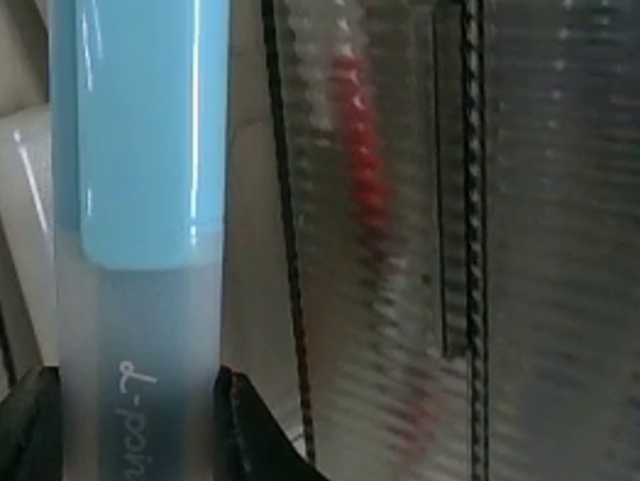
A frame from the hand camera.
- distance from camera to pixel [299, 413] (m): 0.237
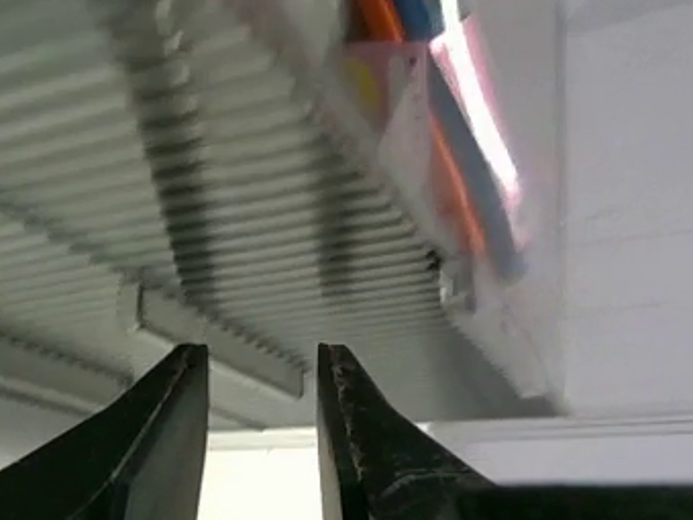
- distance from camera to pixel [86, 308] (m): 0.155
